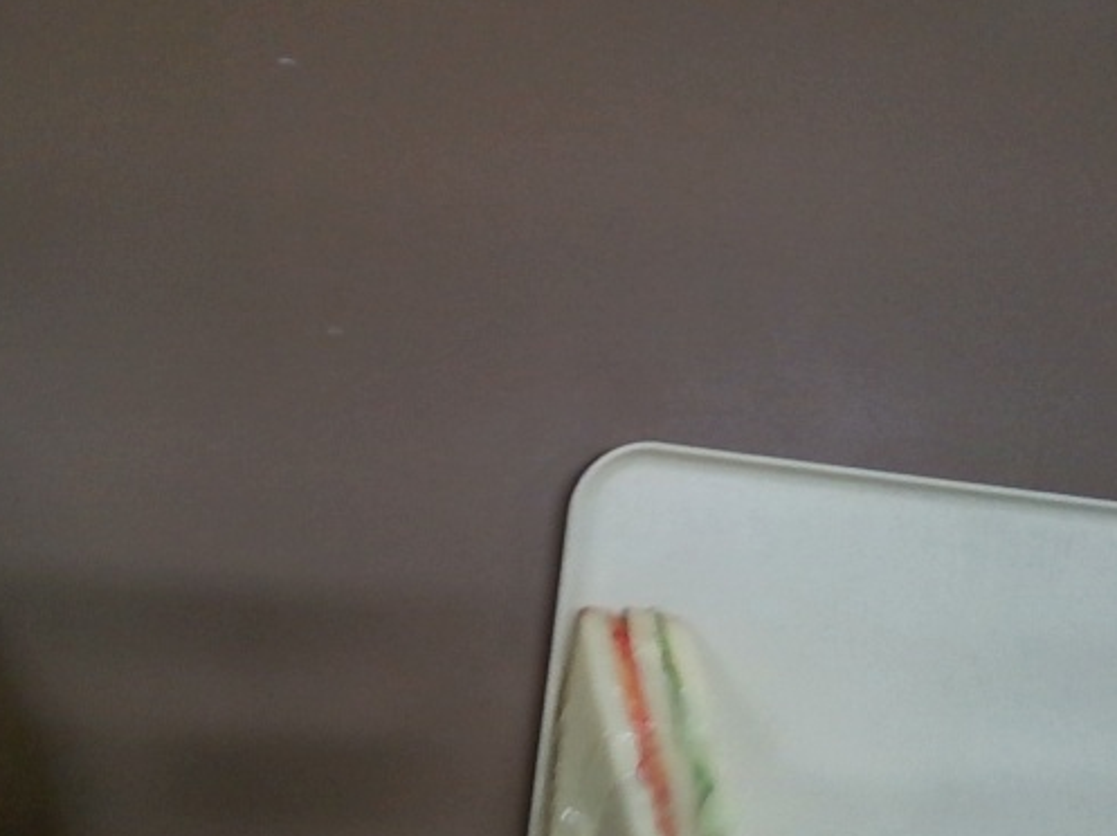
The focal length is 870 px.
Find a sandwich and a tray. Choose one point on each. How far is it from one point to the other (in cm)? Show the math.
Sandwich: at (639, 807), depth ≈ 38.5 cm
Tray: at (974, 675), depth ≈ 40.2 cm
Difference across the image ≈ 16.7 cm
Depth difference = 40.2 - 38.5 = 1.7 cm
Straight-line distance = √(difference across the image² + depth difference²) = √(16.7² + 1.7²) = 16.8 cm
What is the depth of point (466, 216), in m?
0.396
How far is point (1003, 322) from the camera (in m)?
0.406
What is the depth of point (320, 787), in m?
0.391
